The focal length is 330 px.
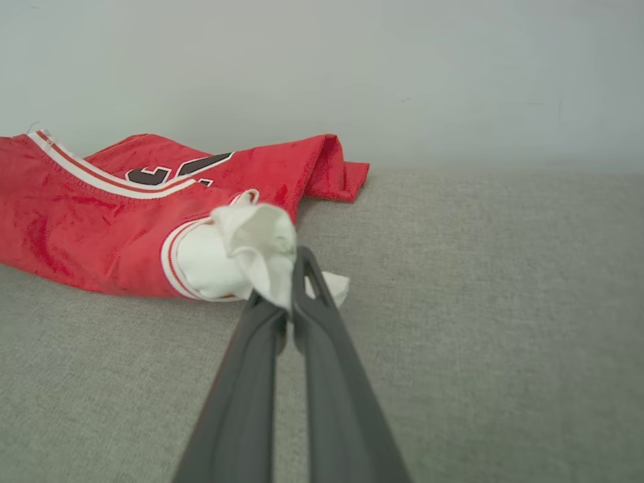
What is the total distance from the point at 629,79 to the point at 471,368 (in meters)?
0.376

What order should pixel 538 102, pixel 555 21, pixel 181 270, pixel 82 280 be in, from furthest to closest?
1. pixel 538 102
2. pixel 555 21
3. pixel 82 280
4. pixel 181 270

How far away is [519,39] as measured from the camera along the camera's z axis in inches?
13.42

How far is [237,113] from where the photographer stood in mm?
461

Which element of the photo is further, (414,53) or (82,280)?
(414,53)

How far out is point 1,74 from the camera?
0.478 m

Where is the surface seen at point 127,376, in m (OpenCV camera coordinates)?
(-0.118, 0.083, 0.186)

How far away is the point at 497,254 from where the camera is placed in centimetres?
22.3

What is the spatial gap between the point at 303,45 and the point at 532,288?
0.343 m

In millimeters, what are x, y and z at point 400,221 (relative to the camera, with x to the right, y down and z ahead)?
(57, -15, 251)

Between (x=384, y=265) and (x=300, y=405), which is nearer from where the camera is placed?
(x=300, y=405)

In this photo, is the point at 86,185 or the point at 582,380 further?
the point at 86,185

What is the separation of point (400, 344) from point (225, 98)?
409mm

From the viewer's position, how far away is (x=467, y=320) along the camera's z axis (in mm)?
194

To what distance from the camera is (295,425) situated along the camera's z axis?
16.4 centimetres

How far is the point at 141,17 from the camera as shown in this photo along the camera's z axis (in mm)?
379

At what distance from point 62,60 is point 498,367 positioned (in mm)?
645

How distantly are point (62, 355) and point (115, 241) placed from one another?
8.4cm

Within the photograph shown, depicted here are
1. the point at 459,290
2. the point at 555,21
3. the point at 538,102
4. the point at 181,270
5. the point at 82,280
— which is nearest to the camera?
the point at 181,270

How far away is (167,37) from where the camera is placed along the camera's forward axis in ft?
1.290

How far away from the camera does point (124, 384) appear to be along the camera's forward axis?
184mm

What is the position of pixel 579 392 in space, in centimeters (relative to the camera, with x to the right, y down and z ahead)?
(12.3, 7.3, 16.6)

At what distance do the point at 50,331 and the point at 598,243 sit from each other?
0.377 m
